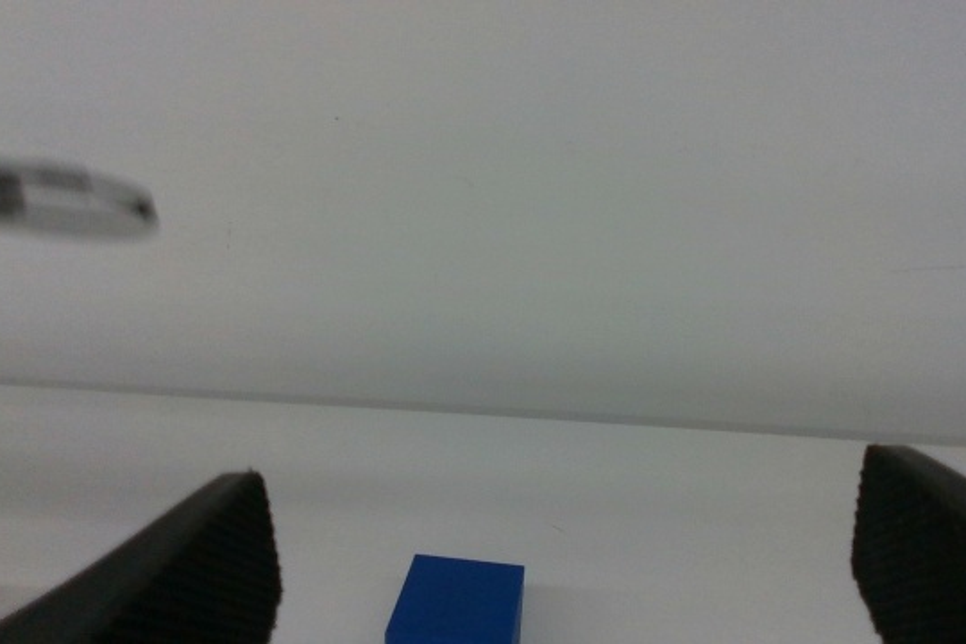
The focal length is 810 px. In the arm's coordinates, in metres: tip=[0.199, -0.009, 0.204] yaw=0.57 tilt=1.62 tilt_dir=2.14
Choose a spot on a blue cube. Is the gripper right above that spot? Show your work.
Blue cube: pixel (457, 600)
Spot straight below the gripper: below the image
Offset right in the image ≈ -0.029 m
Offset up in the image ≈ 0.212 m
Image right, in the arm's axes = (cos(yaw), sin(yaw)) = (cos(0.57), sin(0.57)) = (0.842, 0.540)
Image up, in the arm's axes = (-sin(yaw), cos(yaw)) = (-0.540, 0.842)
Move = offset right × image right + offset up × image up = -0.029 × (0.842, 0.540) + 0.212 × (-0.540, 0.842) = (-0.139, 0.163) m
New position = tip + move = (0.199, -0.009) + (-0.139, 0.163) = (0.060, 0.154) m
Length of the move = √((-0.139)² + 0.163²) = 0.214 m
Lined up (within 0.02 m)? 0.214 ≥ 0.02, so no
